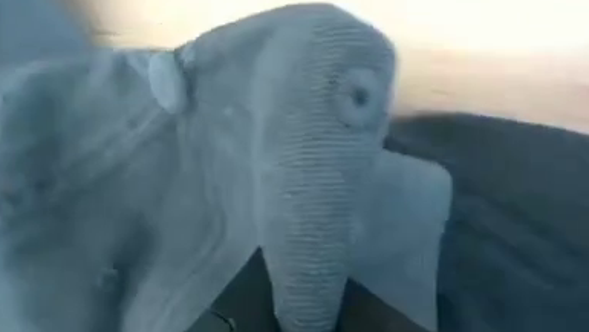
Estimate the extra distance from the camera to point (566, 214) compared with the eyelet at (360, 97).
5 cm.
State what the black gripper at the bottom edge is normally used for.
It is normally used for grasping and holding objects.
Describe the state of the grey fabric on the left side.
Loosely bunched and wrinkled
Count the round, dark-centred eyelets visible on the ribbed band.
There is one round eyelet visible on the ribbed band.
